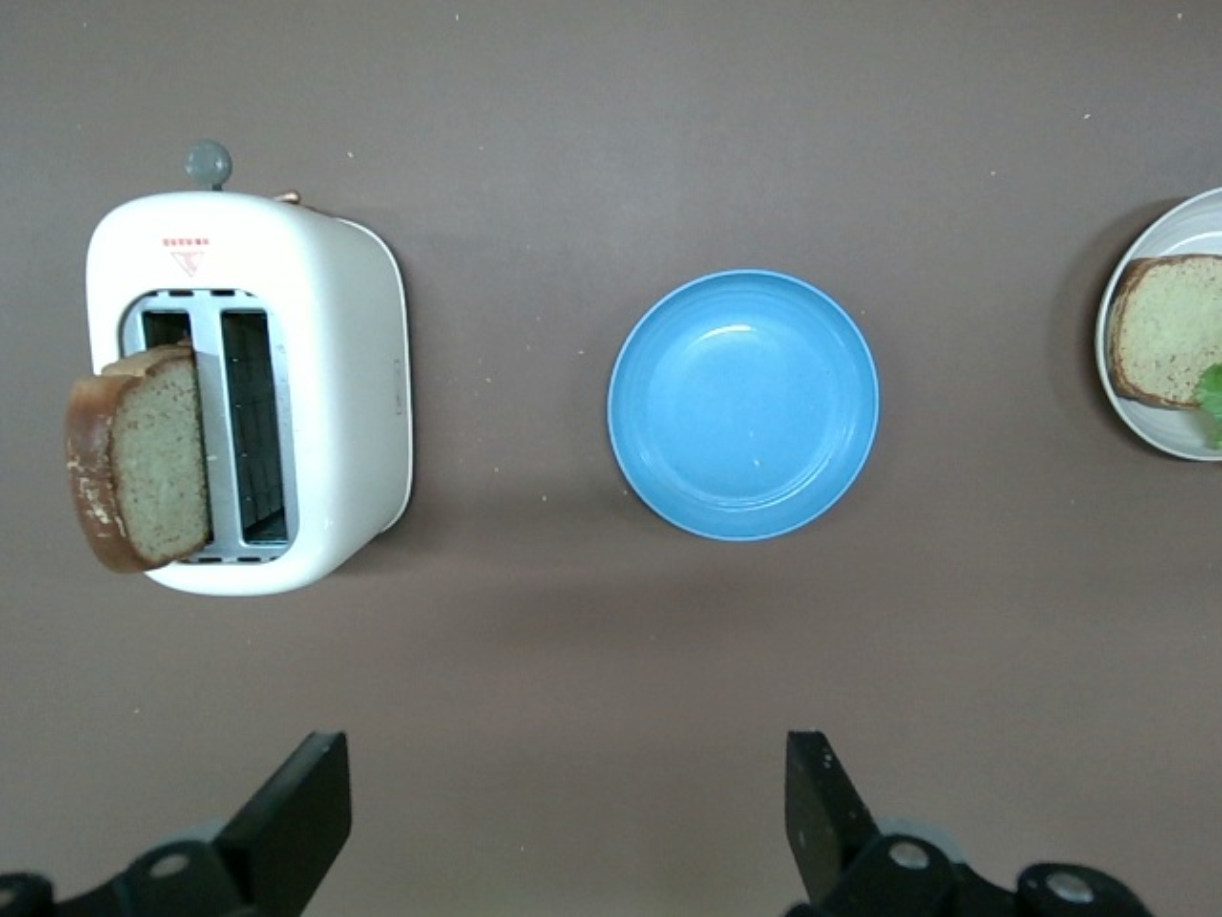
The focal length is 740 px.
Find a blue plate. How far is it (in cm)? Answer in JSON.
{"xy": [745, 381], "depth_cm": 55.0}
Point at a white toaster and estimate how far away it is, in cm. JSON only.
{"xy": [281, 291], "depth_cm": 38.6}
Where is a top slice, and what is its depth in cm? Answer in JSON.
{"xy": [1165, 339], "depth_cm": 53.4}
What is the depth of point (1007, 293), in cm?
54.8
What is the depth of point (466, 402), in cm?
55.6
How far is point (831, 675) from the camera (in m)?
0.600
